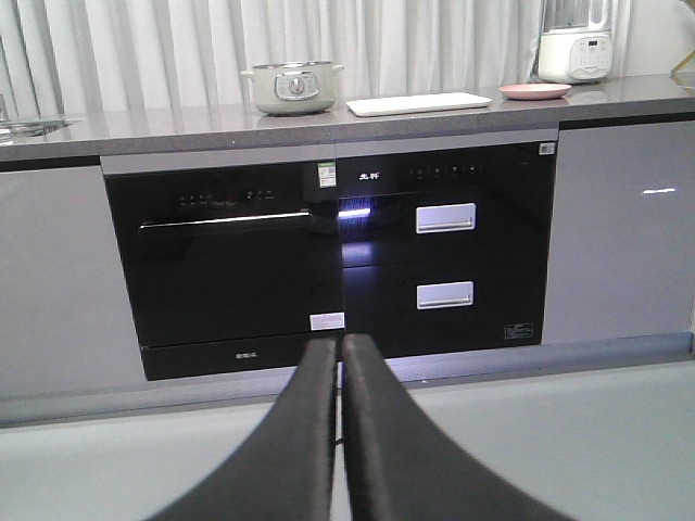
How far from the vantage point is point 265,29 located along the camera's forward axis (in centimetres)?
185.9

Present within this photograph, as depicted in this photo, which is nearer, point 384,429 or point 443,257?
point 384,429

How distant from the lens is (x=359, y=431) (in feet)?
0.272

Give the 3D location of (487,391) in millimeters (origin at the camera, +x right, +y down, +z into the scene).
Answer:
(456, 459, 1608)

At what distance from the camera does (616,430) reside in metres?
1.407

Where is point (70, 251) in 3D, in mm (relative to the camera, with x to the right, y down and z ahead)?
(-683, 35, 1399)

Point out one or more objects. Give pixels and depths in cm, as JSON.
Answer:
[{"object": "cream-white tray", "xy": [418, 103], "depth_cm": 155.2}, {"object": "white blender", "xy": [575, 45], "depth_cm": 172.6}, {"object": "round pink plate", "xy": [534, 91], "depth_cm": 148.6}, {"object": "pale green pot", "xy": [291, 88], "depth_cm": 146.4}]

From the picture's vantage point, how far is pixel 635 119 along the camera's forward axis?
4.604 ft

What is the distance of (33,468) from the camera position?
141.5 cm

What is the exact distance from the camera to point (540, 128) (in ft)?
4.577

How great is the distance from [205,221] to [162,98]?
743mm

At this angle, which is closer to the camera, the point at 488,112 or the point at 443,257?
the point at 488,112

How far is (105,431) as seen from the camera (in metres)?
1.545

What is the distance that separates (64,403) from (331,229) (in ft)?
3.062

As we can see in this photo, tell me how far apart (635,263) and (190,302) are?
4.154ft

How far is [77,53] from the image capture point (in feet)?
6.093

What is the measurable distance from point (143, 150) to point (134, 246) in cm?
25.8

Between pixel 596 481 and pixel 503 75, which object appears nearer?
pixel 596 481
